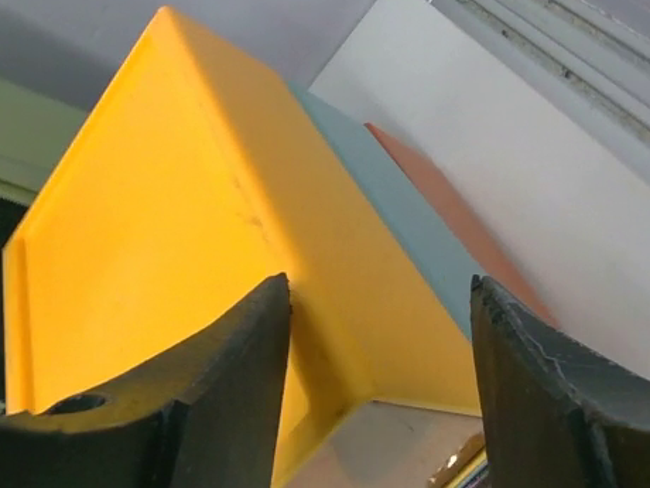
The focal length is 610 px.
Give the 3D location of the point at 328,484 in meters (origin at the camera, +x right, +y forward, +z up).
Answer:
(0.001, 0.154, -0.059)

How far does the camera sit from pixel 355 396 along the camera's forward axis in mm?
135

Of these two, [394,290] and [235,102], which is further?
[235,102]

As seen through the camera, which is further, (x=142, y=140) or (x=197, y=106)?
(x=142, y=140)

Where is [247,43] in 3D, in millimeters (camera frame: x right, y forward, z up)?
(-68, 553, 181)

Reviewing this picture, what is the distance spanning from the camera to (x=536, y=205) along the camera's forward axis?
1.198 feet

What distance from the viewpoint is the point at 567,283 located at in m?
0.337

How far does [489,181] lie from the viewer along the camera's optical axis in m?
0.396

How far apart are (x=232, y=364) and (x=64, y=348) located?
0.188 metres

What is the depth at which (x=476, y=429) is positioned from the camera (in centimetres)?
16.4

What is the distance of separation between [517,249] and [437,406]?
0.238 metres

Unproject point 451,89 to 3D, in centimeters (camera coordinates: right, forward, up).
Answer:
(9.5, 44.5, 11.5)

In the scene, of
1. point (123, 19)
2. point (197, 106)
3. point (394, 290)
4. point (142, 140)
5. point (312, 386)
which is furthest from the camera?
point (123, 19)

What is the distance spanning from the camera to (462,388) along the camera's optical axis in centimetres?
16.3

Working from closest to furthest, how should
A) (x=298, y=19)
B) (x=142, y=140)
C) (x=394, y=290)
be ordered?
(x=394, y=290), (x=142, y=140), (x=298, y=19)

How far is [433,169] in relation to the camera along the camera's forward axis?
41.6 cm

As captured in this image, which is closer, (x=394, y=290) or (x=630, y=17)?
(x=394, y=290)

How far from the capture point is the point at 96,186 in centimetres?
28.3

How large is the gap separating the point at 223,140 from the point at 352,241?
0.179 ft

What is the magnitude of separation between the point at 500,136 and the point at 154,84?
0.764 ft

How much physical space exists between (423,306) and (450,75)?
0.306 m

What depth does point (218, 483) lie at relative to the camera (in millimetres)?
84

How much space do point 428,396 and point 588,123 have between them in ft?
0.953
